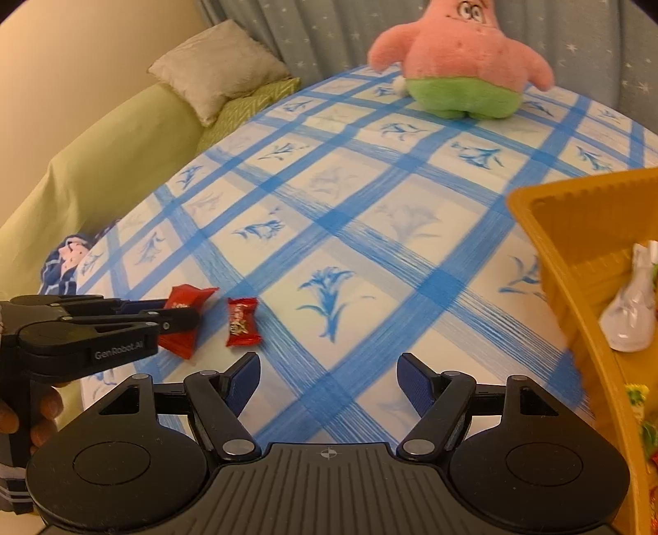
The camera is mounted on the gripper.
* **farther object (point <521, 262> | point <72, 336>):** Point <521, 262>.
* **closer to camera (the packet at <181, 342> vs point <397, 59>):** The packet at <181, 342>.
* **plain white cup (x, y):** Not in the image.
* **can see the small candy:** Yes.
* **point <399, 429> depth:** 6.4in.
